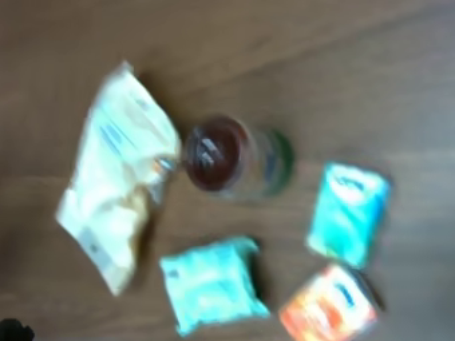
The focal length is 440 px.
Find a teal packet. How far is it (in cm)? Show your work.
Location: (356, 189)
Opposite edges: (332, 257), (361, 169)
Size in pixels = √((361 − 332)² + (257 − 169)²) = 93 px
Real size ≈ 7.5 cm
Distance from the camera = focal length × real size ÷ size in pixels = 440 × 7.5 ÷ 93 = 35.5 cm
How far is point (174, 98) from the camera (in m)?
0.469
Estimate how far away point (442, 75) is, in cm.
34.2
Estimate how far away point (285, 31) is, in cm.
40.8
